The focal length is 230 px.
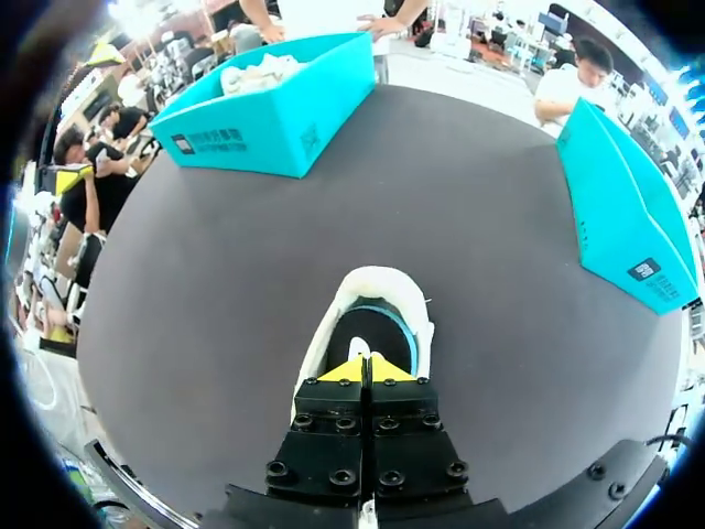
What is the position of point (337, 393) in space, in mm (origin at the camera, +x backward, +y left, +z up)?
(-75, 11, -44)

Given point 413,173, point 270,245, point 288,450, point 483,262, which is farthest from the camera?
point 413,173

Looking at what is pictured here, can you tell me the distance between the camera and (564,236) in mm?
240

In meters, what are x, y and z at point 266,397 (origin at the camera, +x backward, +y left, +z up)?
(-0.195, 0.104, -0.129)

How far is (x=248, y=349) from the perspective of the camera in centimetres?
21.4

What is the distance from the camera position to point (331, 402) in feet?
0.231

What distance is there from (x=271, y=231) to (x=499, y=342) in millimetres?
286

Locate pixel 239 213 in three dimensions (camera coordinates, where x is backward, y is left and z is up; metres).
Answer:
(-0.279, 0.178, 0.080)

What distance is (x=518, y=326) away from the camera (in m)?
0.207

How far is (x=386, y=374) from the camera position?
8.8 centimetres

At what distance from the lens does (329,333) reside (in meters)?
0.135

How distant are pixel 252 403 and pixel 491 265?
0.299 meters

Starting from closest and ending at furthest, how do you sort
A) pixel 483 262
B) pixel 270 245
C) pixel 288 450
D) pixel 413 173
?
1. pixel 288 450
2. pixel 483 262
3. pixel 270 245
4. pixel 413 173

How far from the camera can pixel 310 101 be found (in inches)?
8.86

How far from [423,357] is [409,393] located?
45 millimetres

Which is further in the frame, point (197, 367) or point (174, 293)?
point (174, 293)

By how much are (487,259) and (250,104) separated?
316mm

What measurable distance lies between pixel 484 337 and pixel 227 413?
28.9 cm

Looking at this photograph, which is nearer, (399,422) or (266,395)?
(399,422)

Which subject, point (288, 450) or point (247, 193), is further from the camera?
point (247, 193)

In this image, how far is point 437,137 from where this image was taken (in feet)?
1.020

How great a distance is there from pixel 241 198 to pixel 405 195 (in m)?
0.230

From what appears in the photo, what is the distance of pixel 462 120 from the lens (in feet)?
1.082
